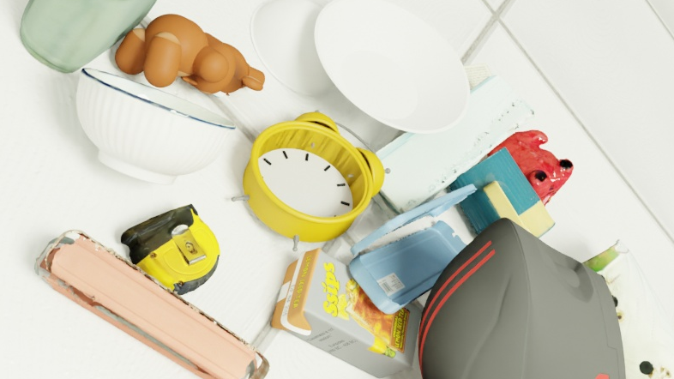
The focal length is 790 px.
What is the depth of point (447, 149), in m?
0.80
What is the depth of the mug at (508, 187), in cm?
87.8
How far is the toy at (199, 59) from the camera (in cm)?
68.6
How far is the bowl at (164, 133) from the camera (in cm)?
60.8
